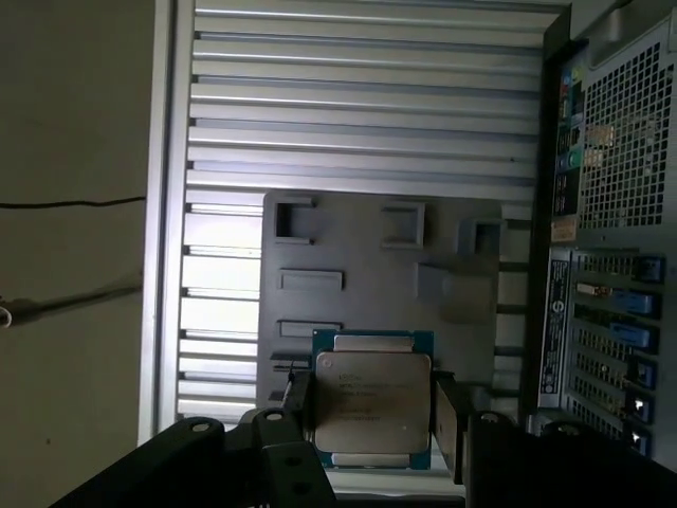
Question: Estimate the distance between the camera and the cpu @ x=372, y=406.
A: 15.5 cm
B: 7.3 cm
C: 3.4 cm
D: 33.0 cm
Answer: A

Question: which one closer to camera, point x=400, y=332 or point x=116, y=315?
A: point x=400, y=332
B: point x=116, y=315
Answer: A

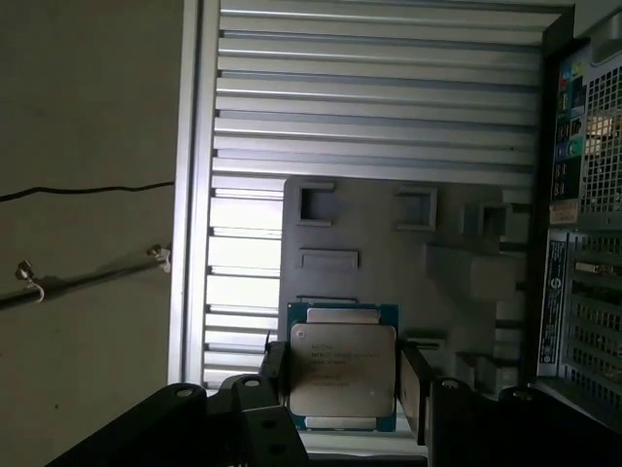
Question: Estimate the distance between the camera and point x=5, y=114.
A: 11.8 cm
B: 25.6 cm
C: 55.7 cm
D: 121.3 cm
Answer: D

Question: which one closer to camera, the cpu @ x=343, y=374 or point x=20, y=125?
A: the cpu @ x=343, y=374
B: point x=20, y=125
Answer: A

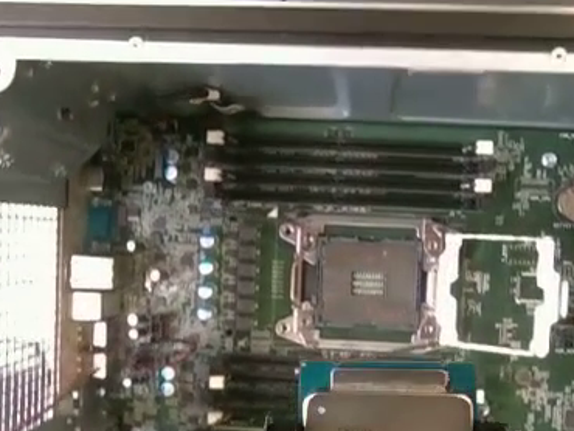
Question: Estimate the distance between the camera and the bare green motherboard @ x=523, y=388.
A: 33.4 cm
B: 18.4 cm
C: 60.8 cm
Answer: A

Question: which one closer to camera, point x=332, y=163 or point x=461, y=22?
A: point x=332, y=163
B: point x=461, y=22
Answer: B

